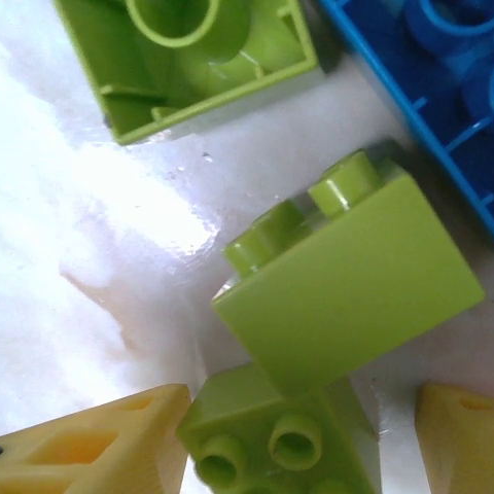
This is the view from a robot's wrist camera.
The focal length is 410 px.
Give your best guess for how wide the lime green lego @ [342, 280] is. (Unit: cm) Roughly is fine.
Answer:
It measures about 3 cm.
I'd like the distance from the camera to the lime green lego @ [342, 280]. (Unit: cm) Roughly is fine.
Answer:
It's 5 cm away.
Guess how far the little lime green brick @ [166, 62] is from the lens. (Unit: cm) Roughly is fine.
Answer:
7 cm, roughly.
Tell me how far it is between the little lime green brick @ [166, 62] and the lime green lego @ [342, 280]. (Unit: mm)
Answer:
Approximately 51 mm.
